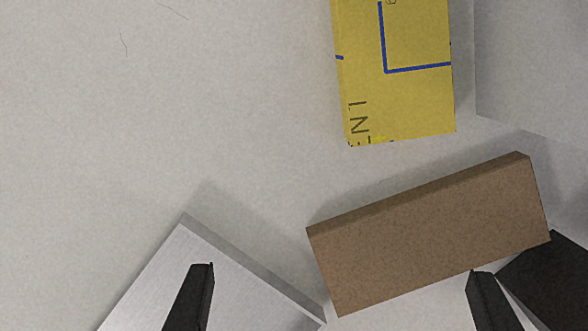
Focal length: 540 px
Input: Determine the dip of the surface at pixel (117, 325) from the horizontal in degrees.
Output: 0
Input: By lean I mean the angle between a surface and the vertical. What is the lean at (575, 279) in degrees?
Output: 0
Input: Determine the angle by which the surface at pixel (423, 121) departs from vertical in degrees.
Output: 90
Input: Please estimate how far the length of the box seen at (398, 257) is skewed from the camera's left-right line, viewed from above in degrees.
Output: 20
